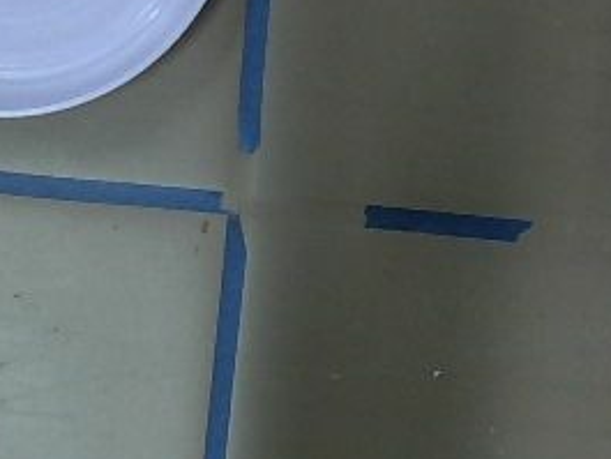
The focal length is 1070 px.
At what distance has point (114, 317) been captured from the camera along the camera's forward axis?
0.477 metres

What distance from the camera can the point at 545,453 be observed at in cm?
49.7

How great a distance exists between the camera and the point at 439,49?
47.1 centimetres

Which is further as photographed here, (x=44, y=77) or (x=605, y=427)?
(x=605, y=427)

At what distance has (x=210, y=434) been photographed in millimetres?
487

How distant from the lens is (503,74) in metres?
0.473

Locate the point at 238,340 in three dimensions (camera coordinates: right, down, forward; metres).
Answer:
(-0.030, 0.050, 0.482)

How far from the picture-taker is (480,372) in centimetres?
49.0

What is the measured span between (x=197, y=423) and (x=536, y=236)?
175 millimetres

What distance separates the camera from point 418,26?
46.9 centimetres

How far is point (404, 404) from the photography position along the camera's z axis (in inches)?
19.29

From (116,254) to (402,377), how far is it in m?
0.141

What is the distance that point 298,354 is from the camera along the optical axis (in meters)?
0.484

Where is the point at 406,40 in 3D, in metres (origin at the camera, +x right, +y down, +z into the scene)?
(0.044, -0.082, 0.469)

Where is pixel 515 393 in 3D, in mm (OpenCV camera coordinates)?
(96, 75, 492)

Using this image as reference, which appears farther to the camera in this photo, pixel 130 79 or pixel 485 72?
pixel 485 72

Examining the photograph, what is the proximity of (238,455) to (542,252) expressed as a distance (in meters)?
0.166

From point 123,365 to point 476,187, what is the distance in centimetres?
17.8

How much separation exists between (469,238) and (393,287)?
1.58 inches

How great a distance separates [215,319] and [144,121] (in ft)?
0.309

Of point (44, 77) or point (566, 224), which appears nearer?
point (44, 77)
